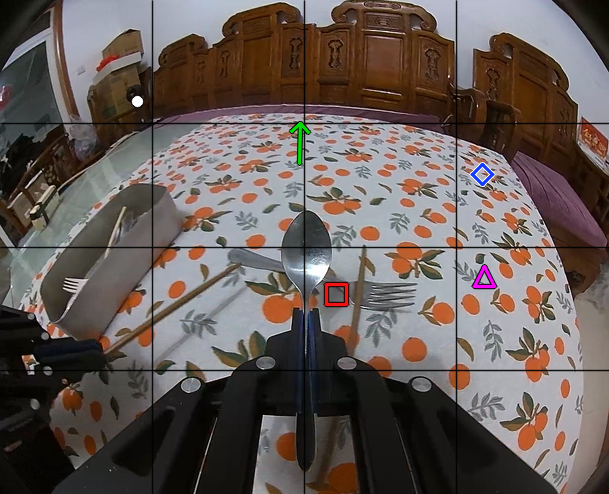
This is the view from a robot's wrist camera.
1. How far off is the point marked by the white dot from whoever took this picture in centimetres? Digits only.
123
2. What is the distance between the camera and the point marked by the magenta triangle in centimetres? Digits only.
19
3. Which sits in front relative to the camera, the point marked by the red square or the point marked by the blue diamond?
point marked by the red square
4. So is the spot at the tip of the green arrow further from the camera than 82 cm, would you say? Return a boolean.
false
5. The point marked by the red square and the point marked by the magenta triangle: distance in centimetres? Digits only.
16
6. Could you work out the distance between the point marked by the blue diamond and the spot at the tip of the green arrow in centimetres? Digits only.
41
